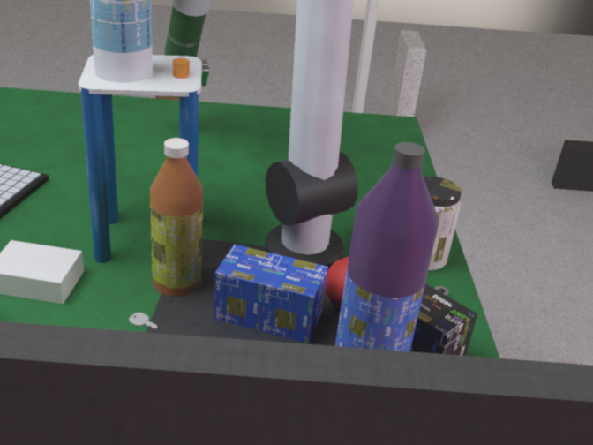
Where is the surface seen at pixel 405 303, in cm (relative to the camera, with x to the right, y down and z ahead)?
(11.8, 8.7, 77.9)

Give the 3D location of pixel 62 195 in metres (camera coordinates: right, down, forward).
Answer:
(-0.395, -0.045, 1.183)

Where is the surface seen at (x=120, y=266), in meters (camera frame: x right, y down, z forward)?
(-0.258, 0.064, 1.032)

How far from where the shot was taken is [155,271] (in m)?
0.974

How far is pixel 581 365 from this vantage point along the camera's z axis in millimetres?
285

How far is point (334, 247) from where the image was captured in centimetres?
105.8

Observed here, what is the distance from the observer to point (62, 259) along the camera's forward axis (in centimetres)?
97.3

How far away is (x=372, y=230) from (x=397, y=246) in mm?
30

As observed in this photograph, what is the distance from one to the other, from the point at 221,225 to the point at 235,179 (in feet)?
0.510

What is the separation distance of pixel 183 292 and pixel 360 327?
291 mm

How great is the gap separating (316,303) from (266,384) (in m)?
0.647

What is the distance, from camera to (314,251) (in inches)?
40.83

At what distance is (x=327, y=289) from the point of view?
972mm

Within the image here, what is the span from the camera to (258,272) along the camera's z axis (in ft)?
3.009

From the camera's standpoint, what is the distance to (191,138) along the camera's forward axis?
941 millimetres

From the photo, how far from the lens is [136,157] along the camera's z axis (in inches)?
51.90

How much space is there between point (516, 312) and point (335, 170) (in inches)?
65.72

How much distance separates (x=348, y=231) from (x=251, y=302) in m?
0.298
